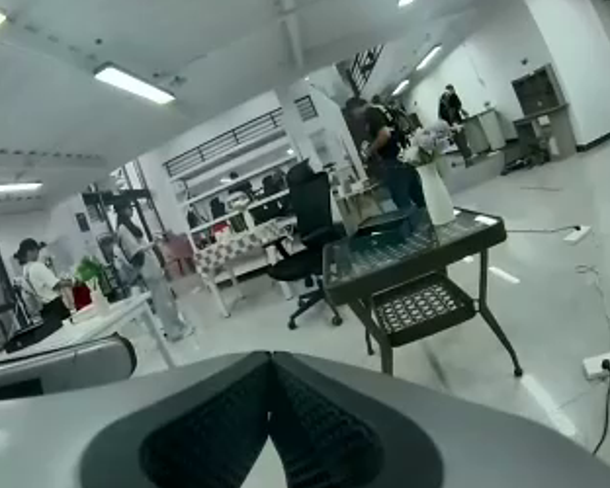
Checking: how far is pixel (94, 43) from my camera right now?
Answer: 188 centimetres
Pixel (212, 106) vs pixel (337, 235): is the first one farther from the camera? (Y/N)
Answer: Y
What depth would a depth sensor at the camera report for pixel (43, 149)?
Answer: 310 centimetres
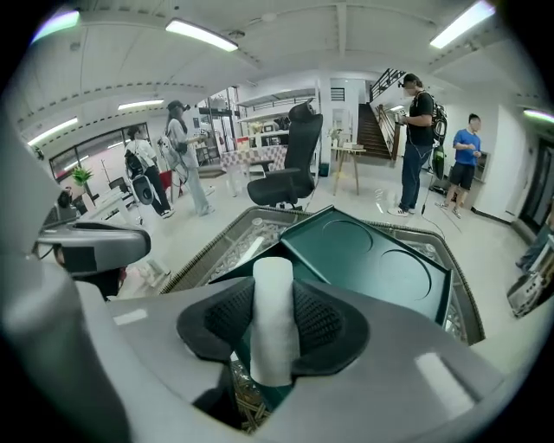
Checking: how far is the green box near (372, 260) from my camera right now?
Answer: 15 centimetres
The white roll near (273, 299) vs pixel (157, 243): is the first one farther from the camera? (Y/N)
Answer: N
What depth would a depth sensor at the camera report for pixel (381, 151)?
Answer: 367 centimetres
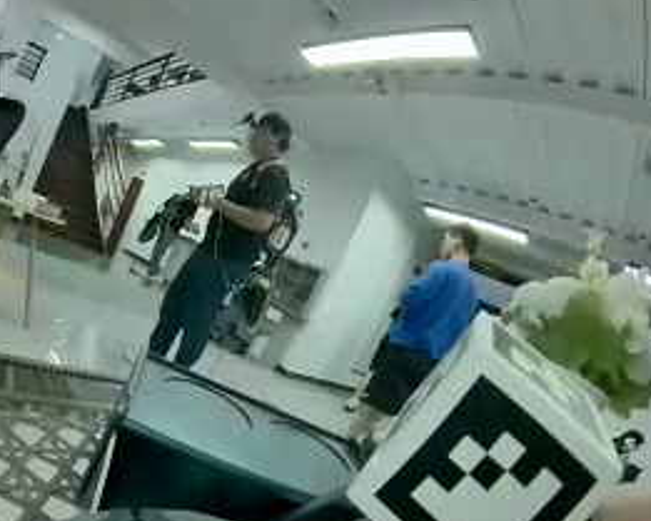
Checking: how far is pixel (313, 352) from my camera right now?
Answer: 460 centimetres
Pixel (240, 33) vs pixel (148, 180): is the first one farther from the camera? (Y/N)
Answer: N
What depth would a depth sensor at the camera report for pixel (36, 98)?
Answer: 423 centimetres
